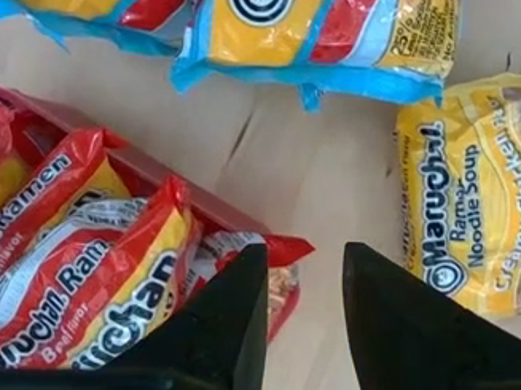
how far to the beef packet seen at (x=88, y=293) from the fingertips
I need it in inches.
3.6in
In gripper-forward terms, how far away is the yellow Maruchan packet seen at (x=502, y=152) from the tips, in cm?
15.7cm
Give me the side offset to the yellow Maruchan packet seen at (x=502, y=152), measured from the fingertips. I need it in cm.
right 11.7cm
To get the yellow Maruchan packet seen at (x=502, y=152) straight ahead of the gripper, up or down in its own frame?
down
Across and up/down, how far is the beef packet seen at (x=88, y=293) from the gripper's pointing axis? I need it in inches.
left 2.6in and down 1.6in
